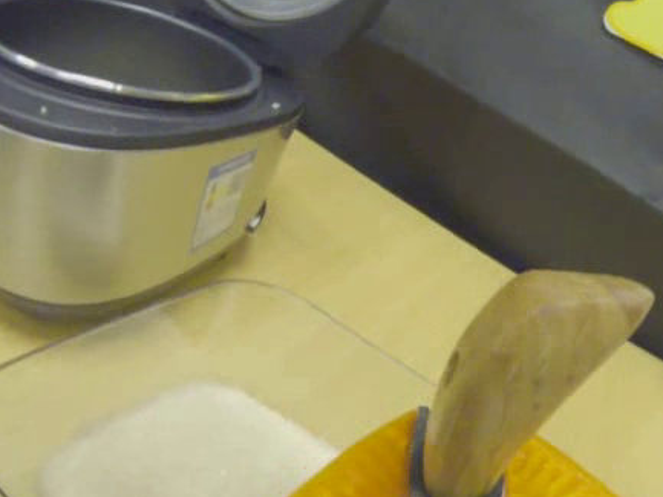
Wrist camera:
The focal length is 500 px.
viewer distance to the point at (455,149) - 62.5 centimetres
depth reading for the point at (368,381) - 33.5 centimetres
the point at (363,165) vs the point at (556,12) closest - the point at (556,12)
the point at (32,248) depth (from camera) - 22.1 centimetres
